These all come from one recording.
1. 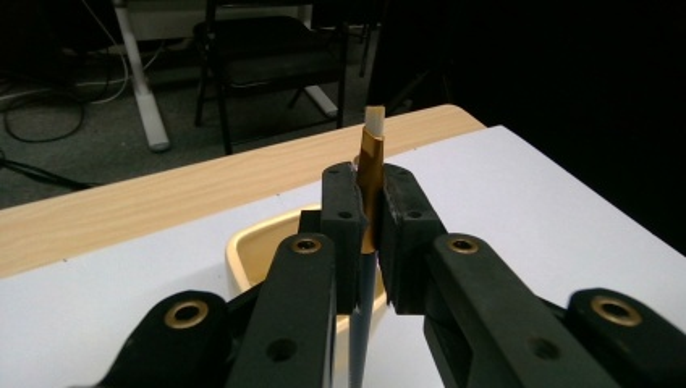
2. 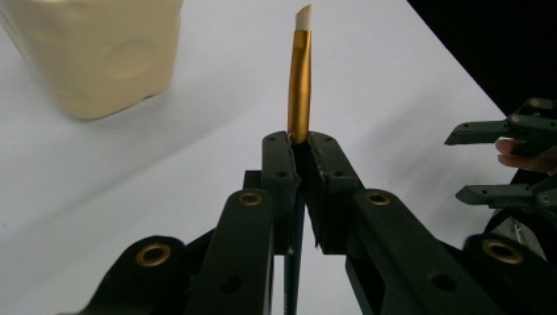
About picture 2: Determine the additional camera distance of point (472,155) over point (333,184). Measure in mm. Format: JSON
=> {"result_mm": 298}
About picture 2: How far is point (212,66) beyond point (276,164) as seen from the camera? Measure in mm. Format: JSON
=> {"result_mm": 174}
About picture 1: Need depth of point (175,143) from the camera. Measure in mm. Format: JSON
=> {"result_mm": 1334}
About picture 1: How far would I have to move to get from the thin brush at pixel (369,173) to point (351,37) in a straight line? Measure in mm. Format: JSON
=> {"result_mm": 2416}
